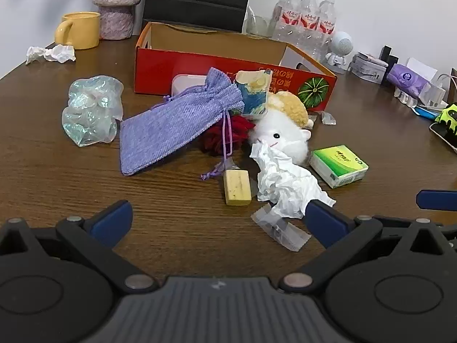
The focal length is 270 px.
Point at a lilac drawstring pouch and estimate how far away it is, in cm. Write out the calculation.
Location: (155, 133)
Edge pixels: (120, 153), (234, 84)
Span in the image = √((234 − 120)² + (153 − 84)²) = 133 px
Physical span ≈ 13.5 cm
Distance = focal length × physical span / span in the image = 270 × 13.5 / 133 = 27.4 cm
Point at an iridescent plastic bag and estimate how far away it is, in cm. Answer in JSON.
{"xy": [92, 110], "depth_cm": 26.1}
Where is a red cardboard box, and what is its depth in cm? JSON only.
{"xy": [181, 42], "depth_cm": 57.6}
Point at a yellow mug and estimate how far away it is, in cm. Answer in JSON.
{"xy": [78, 30], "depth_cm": 51.7}
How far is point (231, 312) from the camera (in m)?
0.048
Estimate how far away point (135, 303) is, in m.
0.049
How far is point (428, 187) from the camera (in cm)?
32.3
